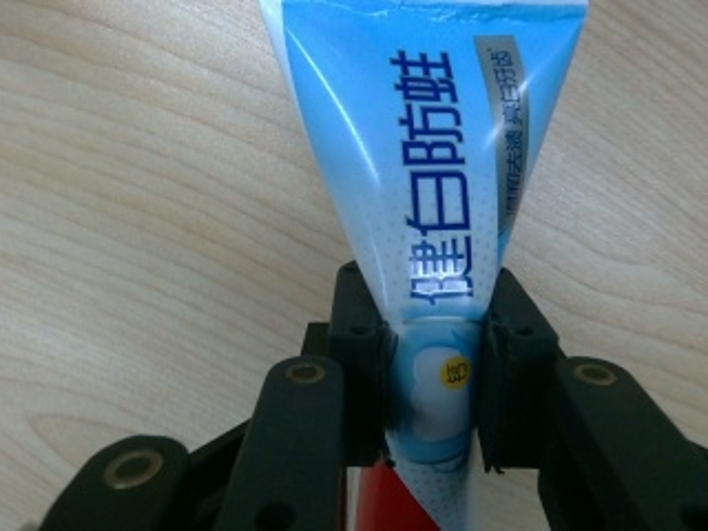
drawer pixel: not visible
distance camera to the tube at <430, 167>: 3 in
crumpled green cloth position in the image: no crumpled green cloth in this image
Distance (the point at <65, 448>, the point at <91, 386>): 1 in
